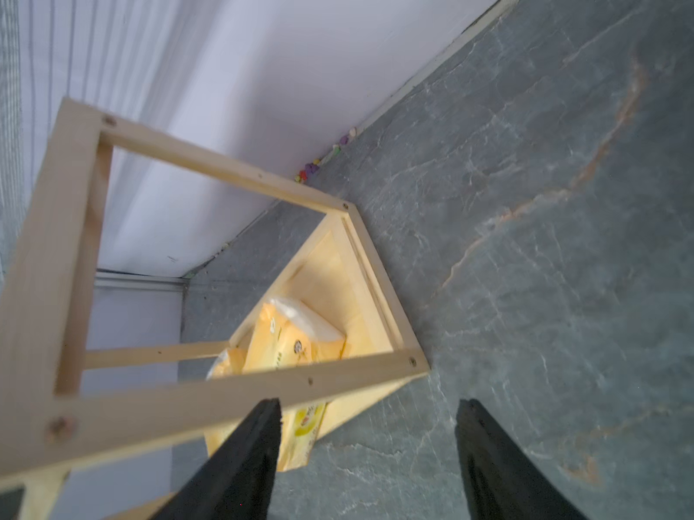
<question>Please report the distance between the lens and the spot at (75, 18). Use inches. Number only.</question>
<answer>9.5</answer>
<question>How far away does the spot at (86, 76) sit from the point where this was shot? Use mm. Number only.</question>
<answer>286</answer>
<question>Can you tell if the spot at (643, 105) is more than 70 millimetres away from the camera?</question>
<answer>Yes.</answer>
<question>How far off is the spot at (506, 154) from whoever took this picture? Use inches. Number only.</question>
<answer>8.2</answer>
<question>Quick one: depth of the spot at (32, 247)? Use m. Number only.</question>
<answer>0.135</answer>
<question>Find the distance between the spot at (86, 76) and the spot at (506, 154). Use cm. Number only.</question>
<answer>38.2</answer>
